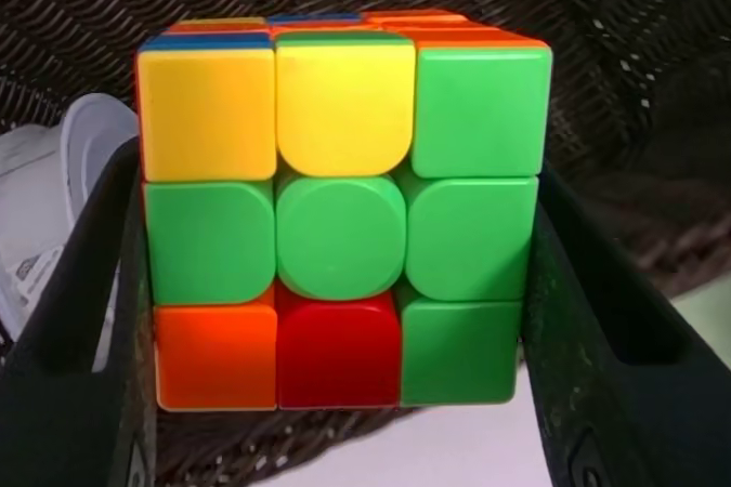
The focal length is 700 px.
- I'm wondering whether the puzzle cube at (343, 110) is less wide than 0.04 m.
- Yes
